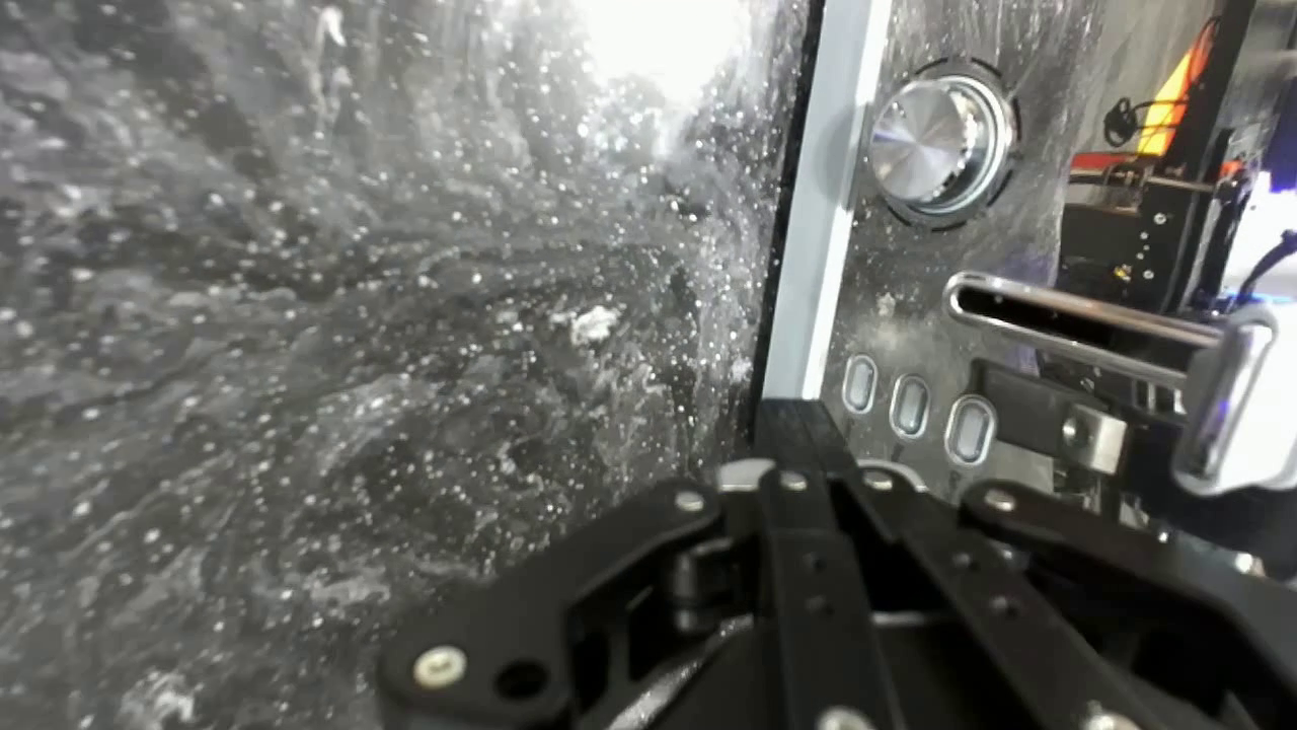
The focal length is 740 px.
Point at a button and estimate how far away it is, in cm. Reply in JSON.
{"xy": [912, 398], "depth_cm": 18.8}
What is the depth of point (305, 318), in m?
0.163
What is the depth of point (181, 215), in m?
0.145
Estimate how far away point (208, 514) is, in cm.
16.6
